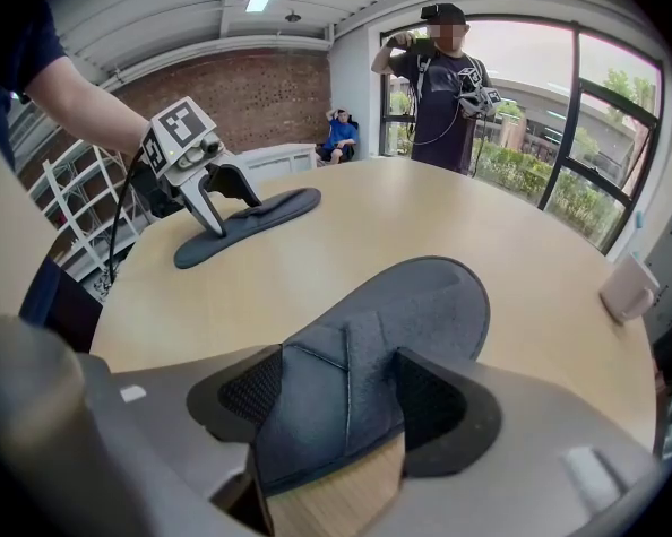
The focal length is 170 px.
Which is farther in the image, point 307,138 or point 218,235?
point 307,138

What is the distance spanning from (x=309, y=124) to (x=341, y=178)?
3257 mm

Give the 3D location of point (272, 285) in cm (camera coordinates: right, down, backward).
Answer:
(-6.2, 1.7, -16.0)

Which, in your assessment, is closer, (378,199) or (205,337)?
(205,337)

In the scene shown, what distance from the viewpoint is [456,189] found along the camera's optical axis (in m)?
0.349

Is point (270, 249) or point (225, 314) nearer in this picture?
point (225, 314)

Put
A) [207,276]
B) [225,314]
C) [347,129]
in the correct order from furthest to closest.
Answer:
[347,129]
[207,276]
[225,314]

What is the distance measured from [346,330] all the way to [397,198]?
28.7 cm

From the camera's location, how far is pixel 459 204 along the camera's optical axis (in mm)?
281

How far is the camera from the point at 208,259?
0.655 ft

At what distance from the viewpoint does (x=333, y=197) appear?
0.317 metres

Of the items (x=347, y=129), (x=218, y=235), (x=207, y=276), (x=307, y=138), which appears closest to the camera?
(x=207, y=276)

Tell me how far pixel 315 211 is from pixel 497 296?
0.273 meters

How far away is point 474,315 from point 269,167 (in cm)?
325.5

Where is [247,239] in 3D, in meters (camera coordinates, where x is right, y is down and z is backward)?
(-0.127, -0.042, -0.227)

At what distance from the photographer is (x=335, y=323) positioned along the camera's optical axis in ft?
0.352

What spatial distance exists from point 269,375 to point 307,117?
3693mm

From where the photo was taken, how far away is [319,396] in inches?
3.05

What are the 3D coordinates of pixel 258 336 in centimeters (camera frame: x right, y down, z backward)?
(-6.1, 5.3, -12.2)

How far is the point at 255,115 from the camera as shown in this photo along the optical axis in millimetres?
2022

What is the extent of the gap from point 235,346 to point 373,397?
0.106 metres

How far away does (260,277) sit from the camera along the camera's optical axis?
169 millimetres

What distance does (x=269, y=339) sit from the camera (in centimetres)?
12.0
